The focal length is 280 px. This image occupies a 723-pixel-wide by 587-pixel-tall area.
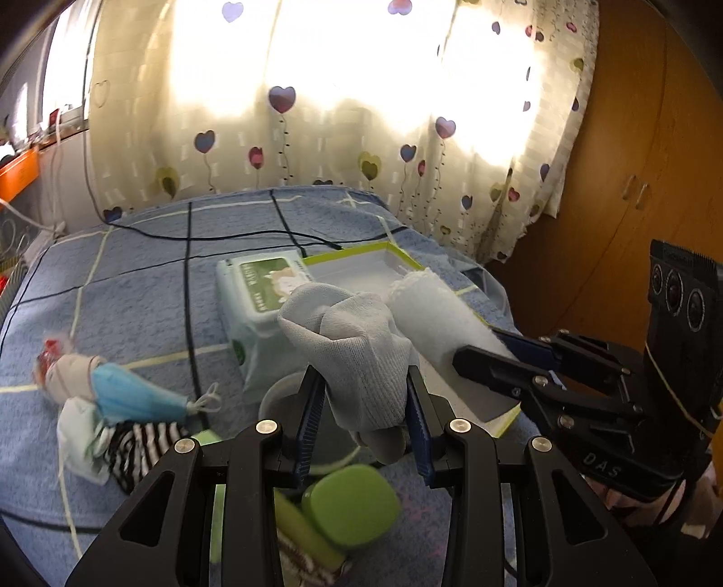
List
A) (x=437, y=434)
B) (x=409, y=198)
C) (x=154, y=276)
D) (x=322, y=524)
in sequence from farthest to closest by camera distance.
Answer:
1. (x=409, y=198)
2. (x=154, y=276)
3. (x=322, y=524)
4. (x=437, y=434)

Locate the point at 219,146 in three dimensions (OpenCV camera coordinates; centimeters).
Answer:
(-27.2, -30.4, 42.8)

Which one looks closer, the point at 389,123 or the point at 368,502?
the point at 368,502

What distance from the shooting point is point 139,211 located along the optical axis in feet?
1.287

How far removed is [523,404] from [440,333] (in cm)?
6.0

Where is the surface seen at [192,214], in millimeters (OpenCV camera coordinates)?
(-297, -158, 413)

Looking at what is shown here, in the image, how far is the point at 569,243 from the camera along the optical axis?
0.757m

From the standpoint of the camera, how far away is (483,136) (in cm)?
64.3

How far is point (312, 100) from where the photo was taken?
454mm

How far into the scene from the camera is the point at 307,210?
492 millimetres

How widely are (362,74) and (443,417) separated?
0.655 meters

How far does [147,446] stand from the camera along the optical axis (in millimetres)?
129

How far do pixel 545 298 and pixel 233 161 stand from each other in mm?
1071

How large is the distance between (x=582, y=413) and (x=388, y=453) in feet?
0.285

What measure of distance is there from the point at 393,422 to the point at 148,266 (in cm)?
38.2

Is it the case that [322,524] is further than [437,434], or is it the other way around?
[322,524]

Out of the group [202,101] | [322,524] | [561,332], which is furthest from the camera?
[202,101]

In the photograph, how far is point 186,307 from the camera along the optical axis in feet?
0.892

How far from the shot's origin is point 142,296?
26.2 cm

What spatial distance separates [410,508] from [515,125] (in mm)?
963

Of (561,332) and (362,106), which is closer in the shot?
(561,332)

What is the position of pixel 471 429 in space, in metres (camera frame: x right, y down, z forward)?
(0.035, 0.040, 0.075)

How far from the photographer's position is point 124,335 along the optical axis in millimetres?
220
